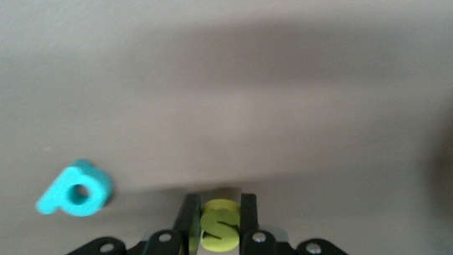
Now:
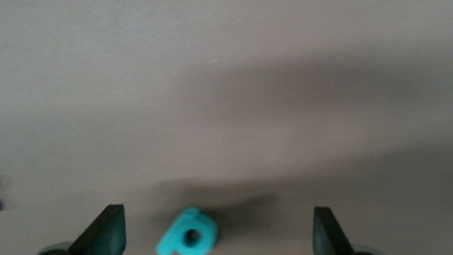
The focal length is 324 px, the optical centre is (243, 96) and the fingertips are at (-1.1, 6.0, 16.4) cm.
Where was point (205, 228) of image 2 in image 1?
[95, 184]
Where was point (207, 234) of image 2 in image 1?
[97, 191]
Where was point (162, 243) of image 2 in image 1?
[44, 198]
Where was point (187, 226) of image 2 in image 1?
[74, 180]
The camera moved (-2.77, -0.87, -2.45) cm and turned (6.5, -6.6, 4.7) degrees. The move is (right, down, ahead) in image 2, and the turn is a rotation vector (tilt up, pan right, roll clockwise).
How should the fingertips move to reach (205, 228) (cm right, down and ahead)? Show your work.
Match in image 1: (95, 184)
Lens distortion: small
With the camera's turn undone = (95, 184) rotated by (-6.5, 6.6, -4.7) degrees = (142, 231)
Parallax in x = 142 - 205 = -63 px
Pixels from centre = 142 - 243 = -101 px
Depth = (focal length * move right - pixels from centre * move ahead) / parallax = (324 * (-2.77) - (-101) * (-2.45)) / (-63) = (-897.48 - 247.45) / (-63) = -1144.93 / (-63) = 18.2 cm
Right of the camera = (x - centre x) * depth / focal length = (205 - 243) * 18.2 / 324 = -2.1 cm
Down from the camera = (y - centre y) * depth / focal length = (228 - 96) * 18.2 / 324 = 7.4 cm
Offset = (right, down, depth) - fingertips = (-2.1, 7.4, 18.2) - (-1.1, 6.0, 16.4) = (-1.0, 1.4, 1.8) cm
Would closing now pinch that exact spot? no
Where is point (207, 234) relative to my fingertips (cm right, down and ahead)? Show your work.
Match in image 1: (97, 191)
Lens distortion: small
With the camera's turn undone = (97, 191) rotated by (-6.5, 6.6, -4.7) degrees = (144, 238)
Parallax in x = 144 - 207 = -63 px
Pixels from centre = 144 - 243 = -99 px
Depth = (focal length * move right - pixels from centre * move ahead) / parallax = (324 * (-2.77) - (-99) * (-2.45)) / (-63) = (-897.48 - 242.55) / (-63) = -1140.03 / (-63) = 18.1 cm
Right of the camera = (x - centre x) * depth / focal length = (207 - 243) * 18.1 / 324 = -2.0 cm
Down from the camera = (y - centre y) * depth / focal length = (234 - 96) * 18.1 / 324 = 7.7 cm
Offset = (right, down, depth) - fingertips = (-2.0, 7.7, 18.1) - (-1.1, 6.0, 16.4) = (-0.9, 1.7, 1.7) cm
Would closing now pinch that exact spot? no
